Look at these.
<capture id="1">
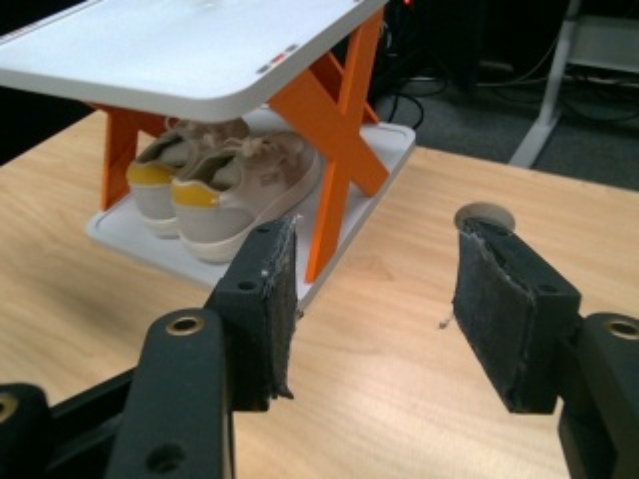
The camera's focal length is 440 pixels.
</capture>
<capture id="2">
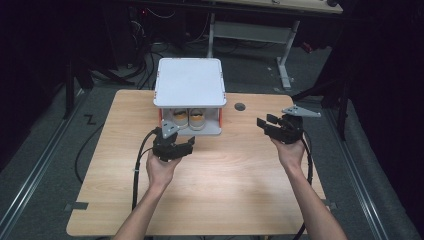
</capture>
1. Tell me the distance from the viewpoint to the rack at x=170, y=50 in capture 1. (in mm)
264mm
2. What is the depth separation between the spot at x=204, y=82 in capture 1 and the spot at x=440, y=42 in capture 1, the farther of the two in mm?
1342mm
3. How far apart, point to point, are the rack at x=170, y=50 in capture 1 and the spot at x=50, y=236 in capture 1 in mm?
263mm
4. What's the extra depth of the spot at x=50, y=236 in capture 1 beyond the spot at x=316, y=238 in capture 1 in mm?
115mm
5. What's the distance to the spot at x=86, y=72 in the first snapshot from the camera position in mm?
254mm
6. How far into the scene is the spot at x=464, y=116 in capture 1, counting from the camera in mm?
1658mm
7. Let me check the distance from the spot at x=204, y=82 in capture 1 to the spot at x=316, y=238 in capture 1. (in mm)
136mm
